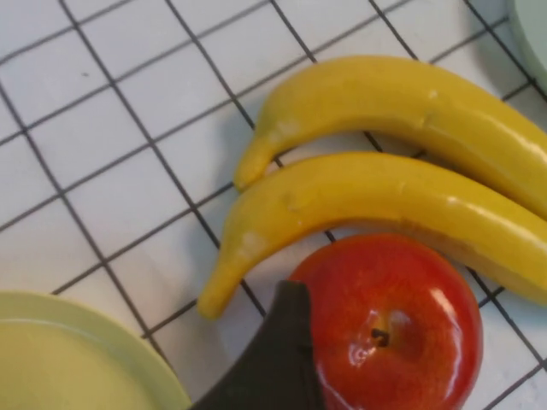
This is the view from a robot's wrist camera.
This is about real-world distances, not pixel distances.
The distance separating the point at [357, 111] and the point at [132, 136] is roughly twelve centimetres.
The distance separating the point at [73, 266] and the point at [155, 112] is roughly nine centimetres.
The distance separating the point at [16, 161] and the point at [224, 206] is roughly eleven centimetres.
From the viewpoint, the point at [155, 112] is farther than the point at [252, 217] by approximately four centimetres.
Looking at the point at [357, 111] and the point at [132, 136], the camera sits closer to the point at [357, 111].
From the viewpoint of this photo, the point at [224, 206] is twenty-six centimetres away.
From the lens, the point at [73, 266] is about twenty-five centimetres away.
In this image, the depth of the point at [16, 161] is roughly twenty-six centimetres.
